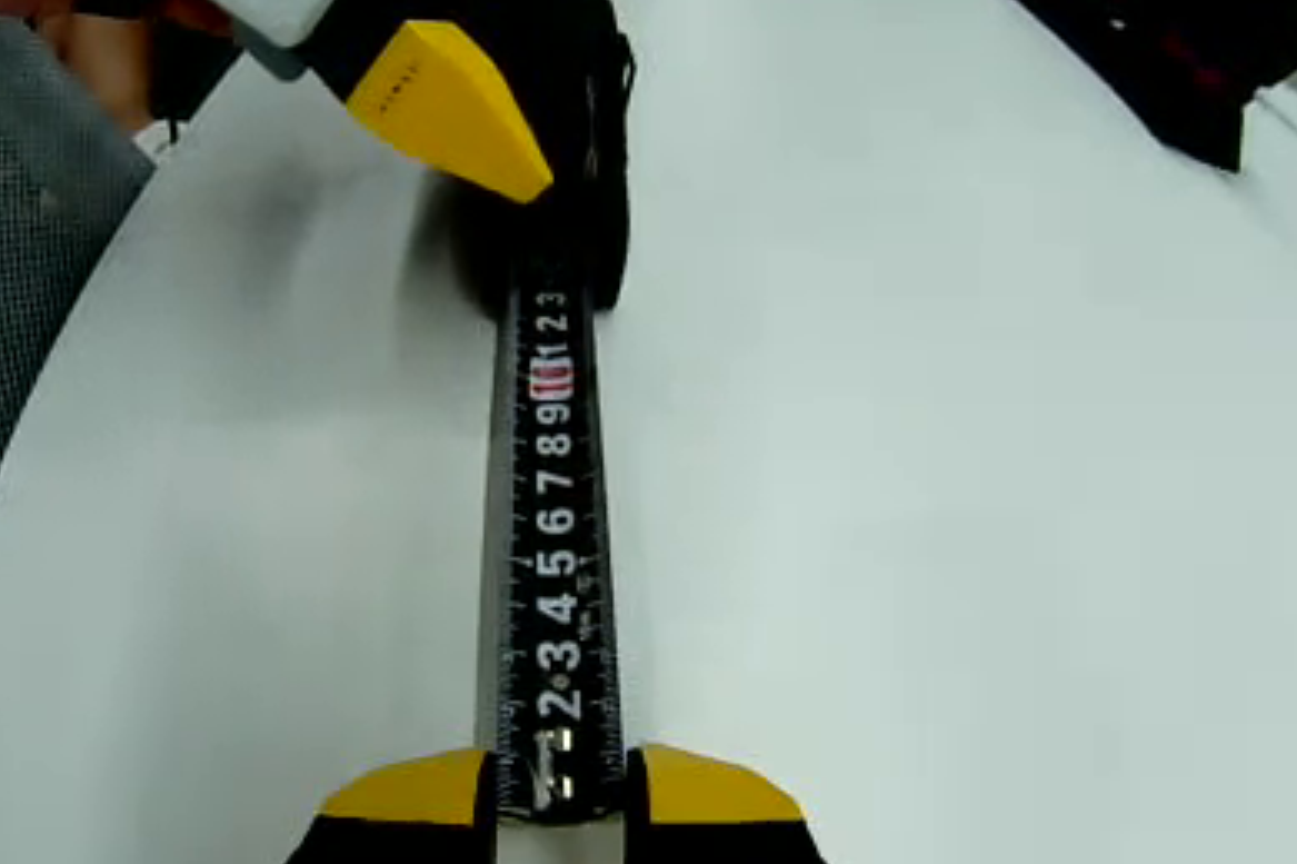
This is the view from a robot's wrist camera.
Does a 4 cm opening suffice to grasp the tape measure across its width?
Yes.
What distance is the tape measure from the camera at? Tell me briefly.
Depth: 11.8 cm.
